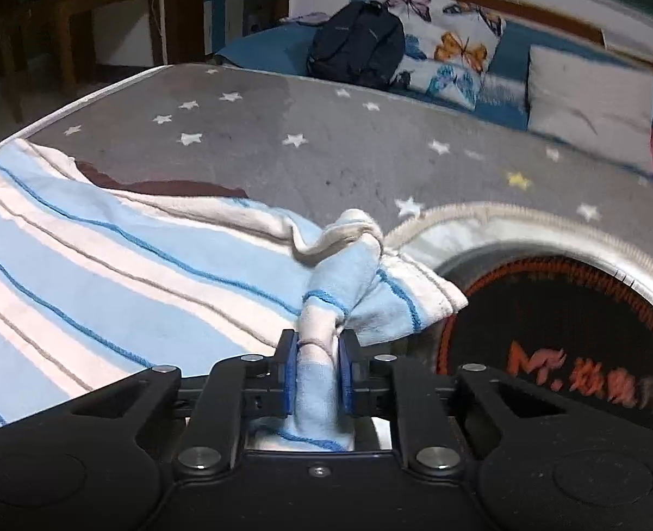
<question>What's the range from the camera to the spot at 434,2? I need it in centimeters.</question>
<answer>135.5 cm.</answer>
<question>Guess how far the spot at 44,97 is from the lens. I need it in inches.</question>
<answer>89.2 in.</answer>
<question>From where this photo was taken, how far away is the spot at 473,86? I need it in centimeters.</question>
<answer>143.8 cm.</answer>
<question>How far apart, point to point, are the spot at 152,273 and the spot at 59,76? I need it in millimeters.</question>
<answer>3499 mm.</answer>
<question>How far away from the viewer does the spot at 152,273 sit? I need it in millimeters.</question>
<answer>218 mm.</answer>
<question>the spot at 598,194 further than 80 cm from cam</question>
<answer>No.</answer>
